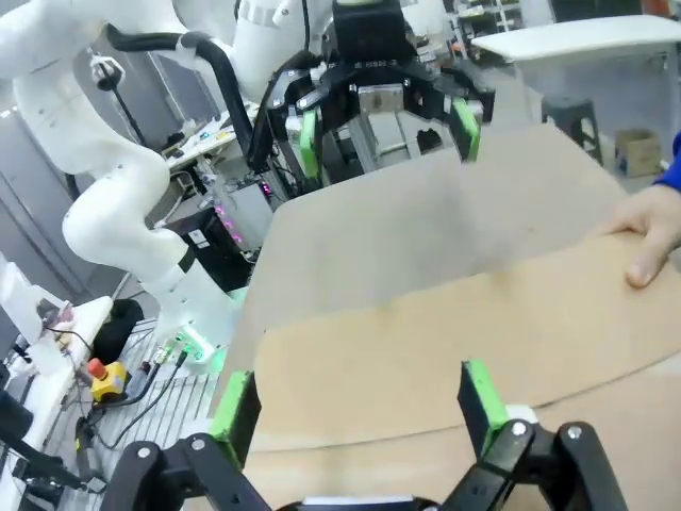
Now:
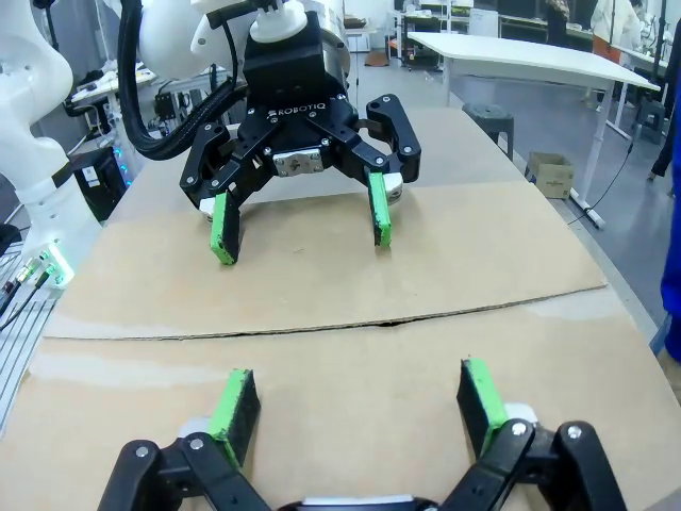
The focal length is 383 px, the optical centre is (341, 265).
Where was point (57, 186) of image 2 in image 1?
[185, 271]
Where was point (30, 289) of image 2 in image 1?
[170, 368]
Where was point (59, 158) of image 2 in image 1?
[180, 245]
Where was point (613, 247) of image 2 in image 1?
out of view
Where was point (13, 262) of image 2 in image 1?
[143, 341]
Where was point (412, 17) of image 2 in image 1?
[466, 17]
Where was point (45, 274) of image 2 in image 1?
[183, 353]
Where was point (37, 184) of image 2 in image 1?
[165, 274]
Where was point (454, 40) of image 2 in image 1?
[516, 39]
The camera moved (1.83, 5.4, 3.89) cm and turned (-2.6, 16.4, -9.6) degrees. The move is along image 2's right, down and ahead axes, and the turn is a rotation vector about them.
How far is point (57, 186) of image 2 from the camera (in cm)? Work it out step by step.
In image 1: (185, 271)
Lens distortion: too large to triangulate
Depth ≈ 48.4 cm
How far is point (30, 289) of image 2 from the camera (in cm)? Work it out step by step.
In image 1: (170, 368)
Lens distortion: too large to triangulate
Depth ≈ 53.0 cm
